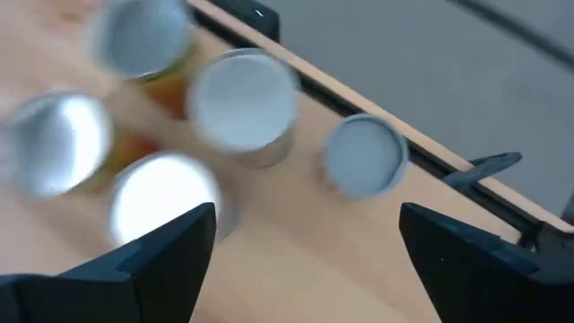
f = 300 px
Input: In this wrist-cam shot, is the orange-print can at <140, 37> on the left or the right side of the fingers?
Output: Left
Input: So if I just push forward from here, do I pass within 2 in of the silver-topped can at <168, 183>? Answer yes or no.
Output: No
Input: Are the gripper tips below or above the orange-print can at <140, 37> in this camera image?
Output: Below
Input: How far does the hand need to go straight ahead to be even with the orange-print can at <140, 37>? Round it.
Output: 5 in
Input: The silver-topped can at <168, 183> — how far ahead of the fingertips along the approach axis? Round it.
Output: 3 in
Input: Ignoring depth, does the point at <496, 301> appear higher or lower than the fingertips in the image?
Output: Lower
